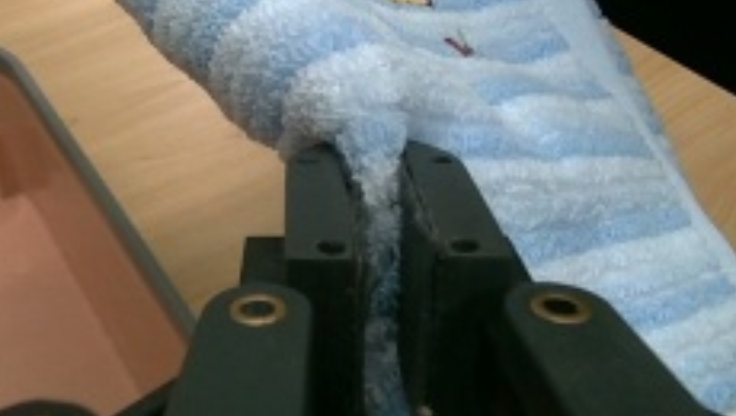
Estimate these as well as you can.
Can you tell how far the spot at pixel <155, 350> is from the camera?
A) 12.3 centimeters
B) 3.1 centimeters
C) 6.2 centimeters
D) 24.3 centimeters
D) 24.3 centimeters

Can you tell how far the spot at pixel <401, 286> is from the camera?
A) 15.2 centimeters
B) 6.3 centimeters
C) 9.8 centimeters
C) 9.8 centimeters

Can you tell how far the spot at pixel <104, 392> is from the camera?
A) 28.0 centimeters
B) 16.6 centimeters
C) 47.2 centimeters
A) 28.0 centimeters

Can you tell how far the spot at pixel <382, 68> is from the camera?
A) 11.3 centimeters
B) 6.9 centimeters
A) 11.3 centimeters

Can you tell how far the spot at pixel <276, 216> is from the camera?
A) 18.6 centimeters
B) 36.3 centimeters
B) 36.3 centimeters

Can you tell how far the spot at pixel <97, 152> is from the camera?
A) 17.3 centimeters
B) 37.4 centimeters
B) 37.4 centimeters

